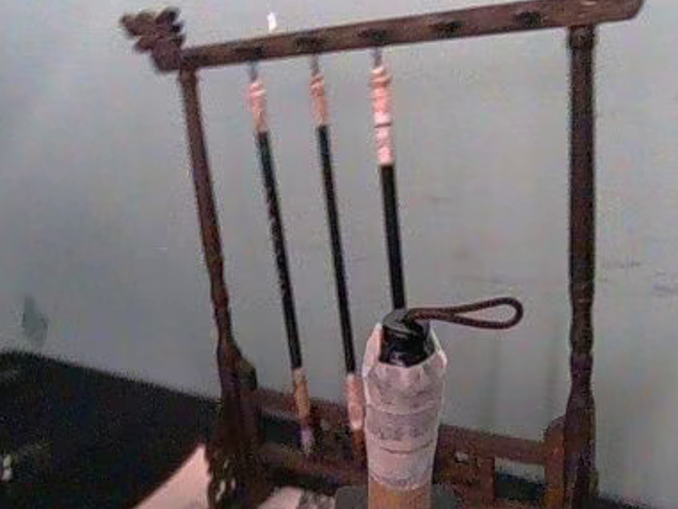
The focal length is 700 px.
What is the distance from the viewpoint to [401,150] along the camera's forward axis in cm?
52.4

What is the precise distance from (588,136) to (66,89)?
0.581 metres

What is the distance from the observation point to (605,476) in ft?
1.654

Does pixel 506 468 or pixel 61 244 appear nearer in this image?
pixel 506 468

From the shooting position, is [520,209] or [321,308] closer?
[520,209]

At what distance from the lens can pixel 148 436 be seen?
26.85 inches

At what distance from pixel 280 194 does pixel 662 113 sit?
0.314 metres

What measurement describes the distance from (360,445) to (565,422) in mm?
141

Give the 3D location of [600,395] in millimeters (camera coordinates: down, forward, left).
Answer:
(101, 487, -186)

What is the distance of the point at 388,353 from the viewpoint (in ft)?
0.368

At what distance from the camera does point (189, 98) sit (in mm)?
459

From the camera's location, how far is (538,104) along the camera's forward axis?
0.451 meters

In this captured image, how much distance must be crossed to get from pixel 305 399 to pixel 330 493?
128 millimetres

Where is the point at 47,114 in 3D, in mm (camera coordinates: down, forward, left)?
(-150, 768, 313)

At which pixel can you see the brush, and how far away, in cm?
(403, 410), 11.5 cm

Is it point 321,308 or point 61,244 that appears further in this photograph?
point 61,244

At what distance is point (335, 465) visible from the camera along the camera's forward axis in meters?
0.478

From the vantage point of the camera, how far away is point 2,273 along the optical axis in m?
0.940
